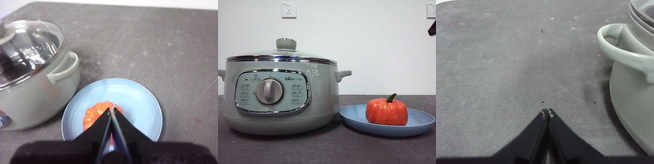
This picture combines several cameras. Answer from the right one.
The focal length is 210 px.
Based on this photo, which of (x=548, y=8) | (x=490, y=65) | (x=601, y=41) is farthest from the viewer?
(x=548, y=8)

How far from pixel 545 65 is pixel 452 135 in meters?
0.19

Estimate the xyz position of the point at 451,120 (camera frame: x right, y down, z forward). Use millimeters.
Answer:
(-123, 51, 285)

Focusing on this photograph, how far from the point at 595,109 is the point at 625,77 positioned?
8.7 cm

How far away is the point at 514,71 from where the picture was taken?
37.1 centimetres

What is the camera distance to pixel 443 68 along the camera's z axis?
0.38 meters

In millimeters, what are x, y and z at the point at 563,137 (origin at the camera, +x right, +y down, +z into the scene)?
(8, 24, 94)

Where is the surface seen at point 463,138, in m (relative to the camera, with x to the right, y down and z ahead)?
(-0.099, 0.068, 0.263)

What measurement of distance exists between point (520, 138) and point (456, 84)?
28.6cm

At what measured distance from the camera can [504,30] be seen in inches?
20.31

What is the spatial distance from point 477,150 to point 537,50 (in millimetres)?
240

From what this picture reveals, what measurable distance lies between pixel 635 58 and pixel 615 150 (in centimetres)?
12.1

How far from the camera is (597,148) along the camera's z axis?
9.71 inches

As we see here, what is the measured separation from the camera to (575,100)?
311mm

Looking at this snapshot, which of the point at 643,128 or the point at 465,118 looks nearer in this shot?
the point at 643,128

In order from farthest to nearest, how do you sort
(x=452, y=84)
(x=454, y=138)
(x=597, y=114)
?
(x=452, y=84)
(x=597, y=114)
(x=454, y=138)

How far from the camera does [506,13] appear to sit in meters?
0.61

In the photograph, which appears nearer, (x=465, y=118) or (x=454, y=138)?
(x=454, y=138)

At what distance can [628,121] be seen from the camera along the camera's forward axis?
0.744 ft

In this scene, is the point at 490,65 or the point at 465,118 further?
the point at 490,65

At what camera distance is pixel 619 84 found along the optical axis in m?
0.24

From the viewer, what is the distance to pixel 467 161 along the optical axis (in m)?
0.06

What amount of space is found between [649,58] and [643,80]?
1.05 inches
